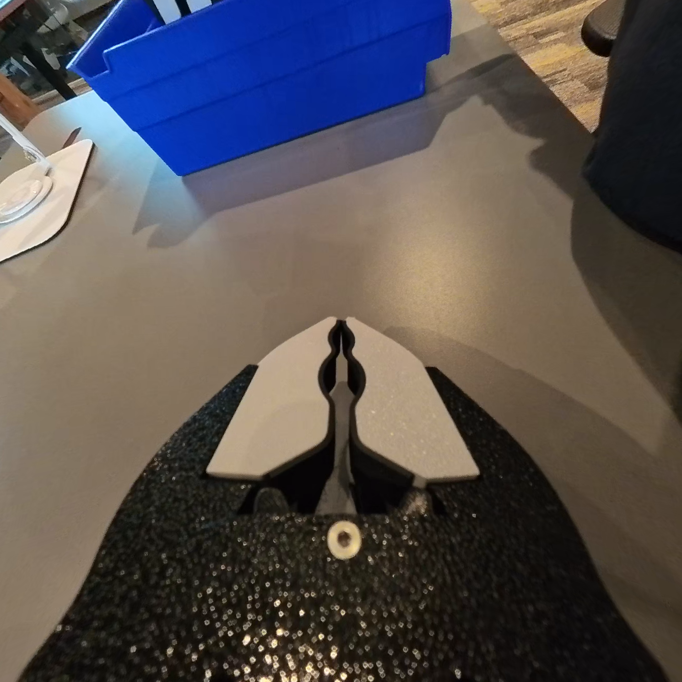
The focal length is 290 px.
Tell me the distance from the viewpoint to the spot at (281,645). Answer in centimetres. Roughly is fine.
4

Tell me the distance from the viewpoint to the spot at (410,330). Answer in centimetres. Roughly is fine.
17

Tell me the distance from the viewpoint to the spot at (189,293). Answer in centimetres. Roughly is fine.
23

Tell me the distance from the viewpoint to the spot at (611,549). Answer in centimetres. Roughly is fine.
11

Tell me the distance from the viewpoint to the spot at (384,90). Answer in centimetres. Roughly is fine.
26

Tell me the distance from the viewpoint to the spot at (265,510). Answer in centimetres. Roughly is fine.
6

